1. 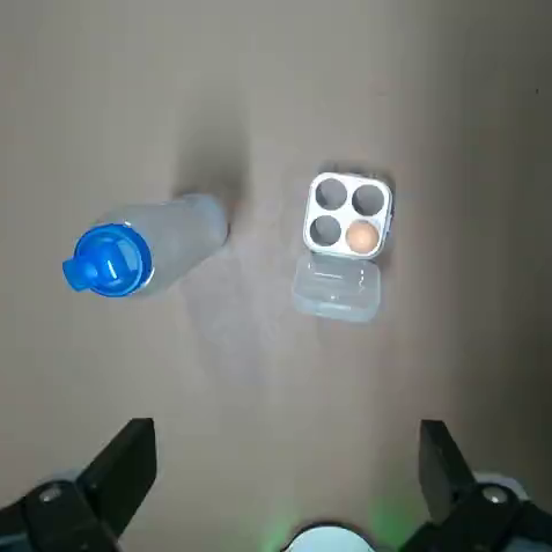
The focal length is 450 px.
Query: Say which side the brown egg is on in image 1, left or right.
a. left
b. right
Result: b
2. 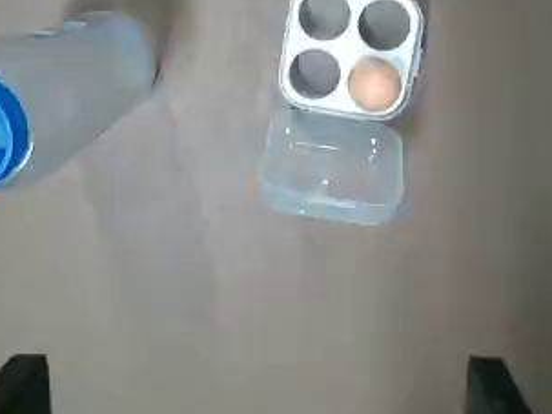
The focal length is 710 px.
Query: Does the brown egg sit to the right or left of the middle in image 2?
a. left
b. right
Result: b
